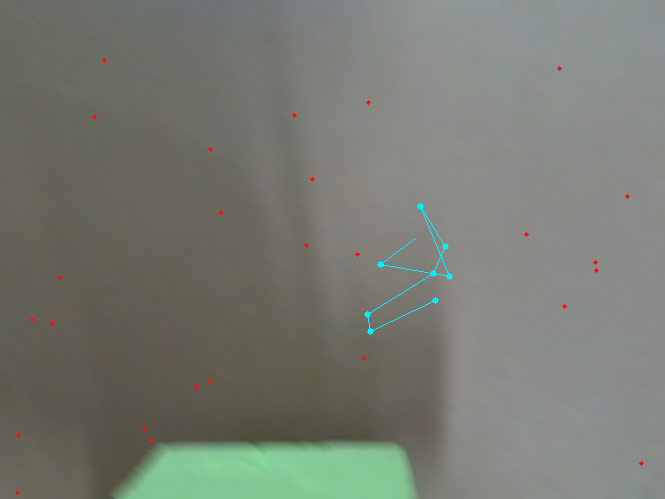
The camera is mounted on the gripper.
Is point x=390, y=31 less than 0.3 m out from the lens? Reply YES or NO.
YES
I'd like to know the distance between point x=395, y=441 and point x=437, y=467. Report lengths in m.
0.013
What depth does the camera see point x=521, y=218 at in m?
0.173
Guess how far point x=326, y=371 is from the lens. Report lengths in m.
0.178
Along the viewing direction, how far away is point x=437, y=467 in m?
0.177
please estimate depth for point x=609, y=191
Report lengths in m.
0.172
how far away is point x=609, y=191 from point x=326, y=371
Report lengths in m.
0.081
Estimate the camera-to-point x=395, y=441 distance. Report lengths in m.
0.177
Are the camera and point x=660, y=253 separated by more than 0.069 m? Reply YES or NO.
YES
